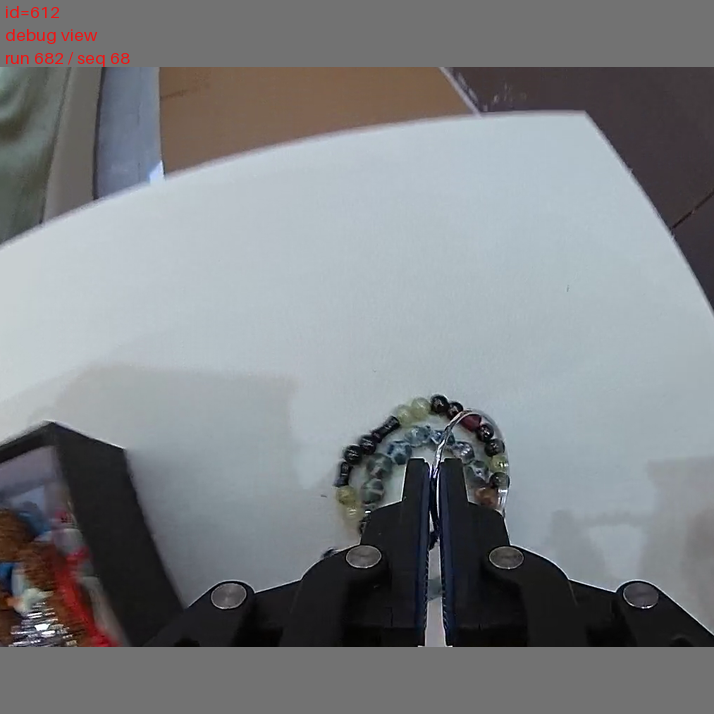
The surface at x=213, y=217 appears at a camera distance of 19.5 cm.
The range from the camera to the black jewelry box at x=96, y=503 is 11.2 cm.
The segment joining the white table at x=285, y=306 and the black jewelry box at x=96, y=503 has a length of 11.0 cm.
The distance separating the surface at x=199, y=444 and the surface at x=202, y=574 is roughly 5.1 cm.
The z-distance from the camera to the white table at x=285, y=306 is 18.4 cm.
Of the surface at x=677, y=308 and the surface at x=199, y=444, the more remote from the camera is the surface at x=677, y=308.
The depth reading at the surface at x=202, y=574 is 14.6 cm.
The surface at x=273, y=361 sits 17.6 cm from the camera.
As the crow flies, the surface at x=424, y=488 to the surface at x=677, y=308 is 20.5 cm.
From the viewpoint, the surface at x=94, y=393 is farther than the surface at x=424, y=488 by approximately 5.7 cm.
